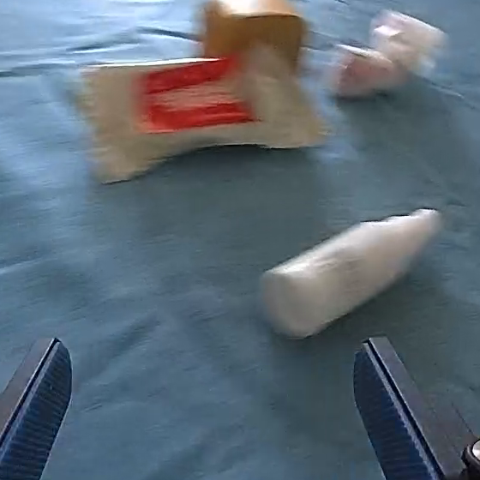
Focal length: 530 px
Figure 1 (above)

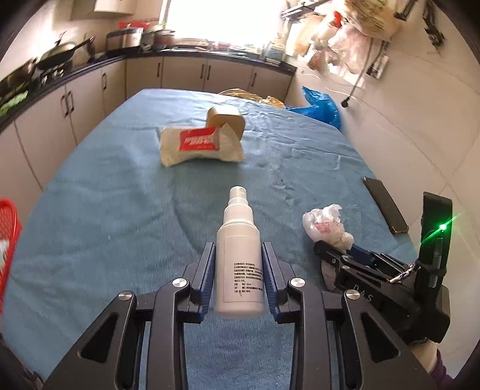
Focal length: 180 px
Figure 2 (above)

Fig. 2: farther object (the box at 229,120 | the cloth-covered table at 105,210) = The box
